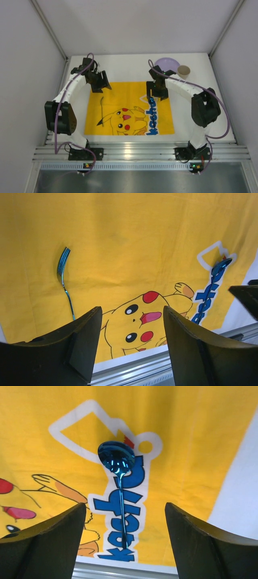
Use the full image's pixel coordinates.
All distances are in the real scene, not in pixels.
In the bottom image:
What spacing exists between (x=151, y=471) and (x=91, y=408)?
0.301 ft

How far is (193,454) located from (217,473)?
0.038m

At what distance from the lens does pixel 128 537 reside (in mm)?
265

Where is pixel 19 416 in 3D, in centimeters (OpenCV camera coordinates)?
(-11.4, -7.1, 16.3)

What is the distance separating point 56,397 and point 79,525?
0.398ft

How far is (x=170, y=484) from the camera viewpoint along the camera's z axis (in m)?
0.193

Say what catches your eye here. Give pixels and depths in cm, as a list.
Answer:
- blue metal spoon [121,498]: 21.4 cm

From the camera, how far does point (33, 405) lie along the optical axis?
0.155 m

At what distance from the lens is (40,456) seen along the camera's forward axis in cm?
19.0

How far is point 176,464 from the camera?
17.5 cm

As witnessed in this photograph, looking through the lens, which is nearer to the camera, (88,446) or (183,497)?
(88,446)

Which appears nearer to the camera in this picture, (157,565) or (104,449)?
(104,449)

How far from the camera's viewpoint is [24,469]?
0.666ft

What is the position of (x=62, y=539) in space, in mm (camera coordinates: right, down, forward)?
(-40, 34, 95)

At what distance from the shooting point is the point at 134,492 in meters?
0.206

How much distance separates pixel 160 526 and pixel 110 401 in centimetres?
18.2

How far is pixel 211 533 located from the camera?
0.079 meters
